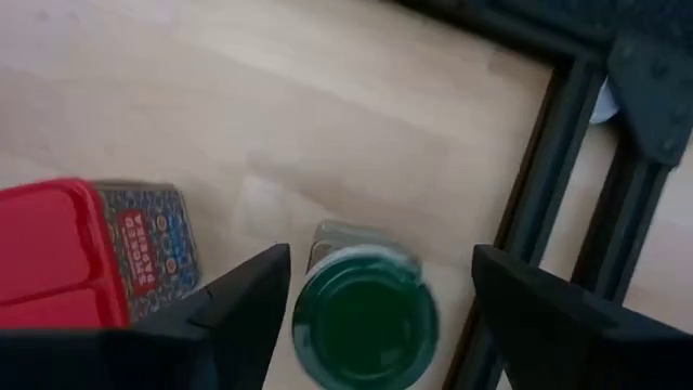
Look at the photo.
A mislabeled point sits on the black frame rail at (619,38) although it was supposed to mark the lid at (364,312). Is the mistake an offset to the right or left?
right
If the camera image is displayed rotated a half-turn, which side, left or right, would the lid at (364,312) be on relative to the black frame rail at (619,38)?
right
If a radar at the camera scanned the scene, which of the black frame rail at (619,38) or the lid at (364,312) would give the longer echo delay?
the black frame rail
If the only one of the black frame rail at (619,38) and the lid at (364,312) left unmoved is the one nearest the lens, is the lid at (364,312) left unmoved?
yes
